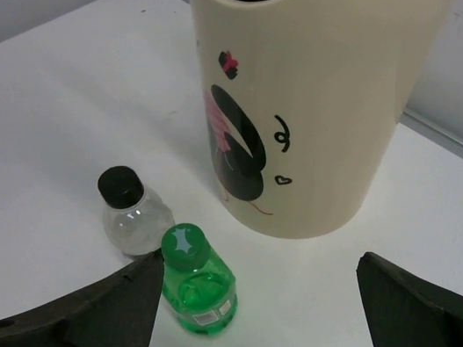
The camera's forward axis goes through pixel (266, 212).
(1) In the camera's frame, with x forward, y left, z up, what is the (x, y, z) position of the green bottle in cm?
Solution: 24.6, 4.8, -5.0
